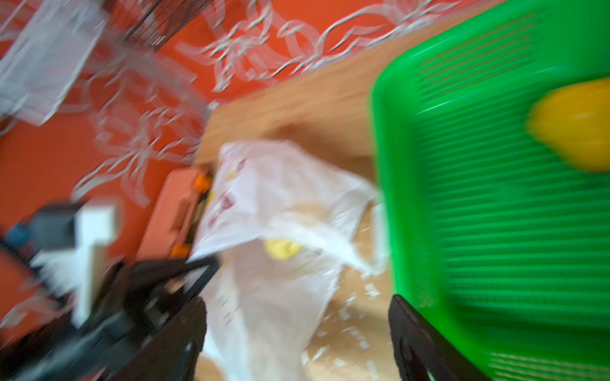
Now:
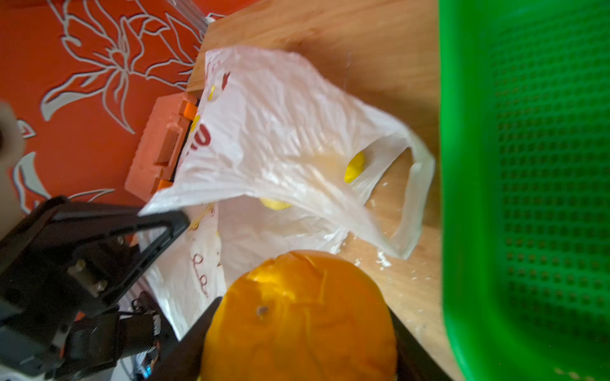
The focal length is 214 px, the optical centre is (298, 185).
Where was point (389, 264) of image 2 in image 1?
[376, 293]
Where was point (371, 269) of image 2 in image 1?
[363, 300]
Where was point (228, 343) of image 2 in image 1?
moved
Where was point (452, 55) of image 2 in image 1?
[385, 148]
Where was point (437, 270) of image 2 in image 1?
hidden
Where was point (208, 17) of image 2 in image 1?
[210, 105]
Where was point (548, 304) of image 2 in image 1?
[479, 305]
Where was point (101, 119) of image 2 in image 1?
[121, 195]
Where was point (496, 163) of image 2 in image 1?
[432, 208]
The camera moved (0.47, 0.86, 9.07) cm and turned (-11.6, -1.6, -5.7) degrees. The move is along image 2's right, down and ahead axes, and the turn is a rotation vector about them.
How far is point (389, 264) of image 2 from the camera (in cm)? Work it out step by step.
Same point in image 1: (376, 293)
Lens distortion: small, but non-square pixels can throw off triangulation
Depth ≈ 24.0 cm
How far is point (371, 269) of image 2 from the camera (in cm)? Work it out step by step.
Same point in image 1: (363, 300)
Lens distortion: small, but non-square pixels can throw off triangulation
Depth ≈ 24.9 cm
